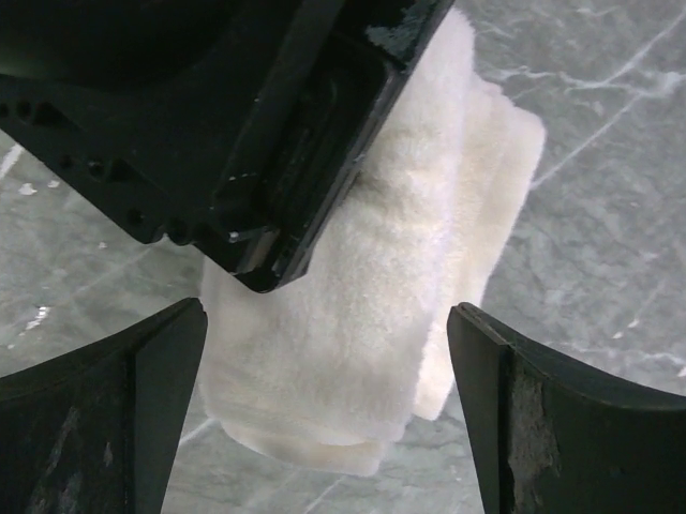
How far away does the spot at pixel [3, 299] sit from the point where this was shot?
~16.7 cm

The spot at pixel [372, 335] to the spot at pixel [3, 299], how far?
~13.4 cm

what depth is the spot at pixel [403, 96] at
~15.2 cm

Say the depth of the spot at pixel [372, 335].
~16.1 cm

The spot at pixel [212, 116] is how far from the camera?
~7.0 cm

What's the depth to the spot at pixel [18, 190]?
~16.2 cm

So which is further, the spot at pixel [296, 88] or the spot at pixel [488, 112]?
The spot at pixel [488, 112]

